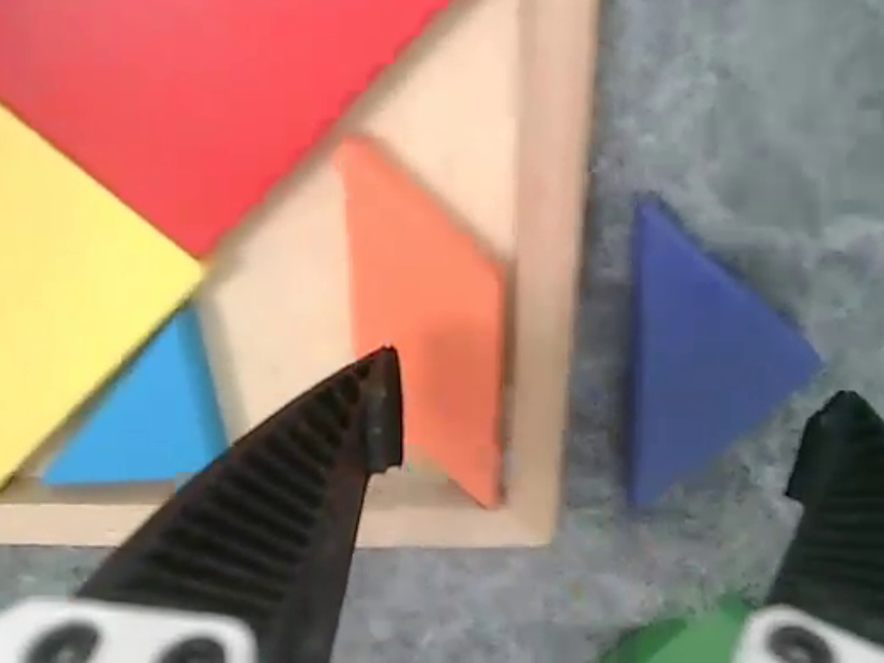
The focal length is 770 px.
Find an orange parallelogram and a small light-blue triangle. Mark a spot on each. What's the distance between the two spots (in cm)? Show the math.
Orange parallelogram: at (423, 338), depth ≈ 14.6 cm
Small light-blue triangle: at (150, 416), depth ≈ 15.3 cm
Gap across the image ≈ 5.6 cm
Depth gap = 15.3 - 14.6 = 0.7 cm
Distance = sqrt(gap across the image^2 + depth gap^2) = sqrt(5.6^2 + 0.7^2) = 5.6 cm
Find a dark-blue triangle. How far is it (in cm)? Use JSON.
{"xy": [697, 350], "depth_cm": 14.7}
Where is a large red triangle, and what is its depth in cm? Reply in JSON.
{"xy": [193, 65], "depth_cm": 12.4}
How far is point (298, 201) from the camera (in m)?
0.139
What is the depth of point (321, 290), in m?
0.146
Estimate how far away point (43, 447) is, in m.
0.160
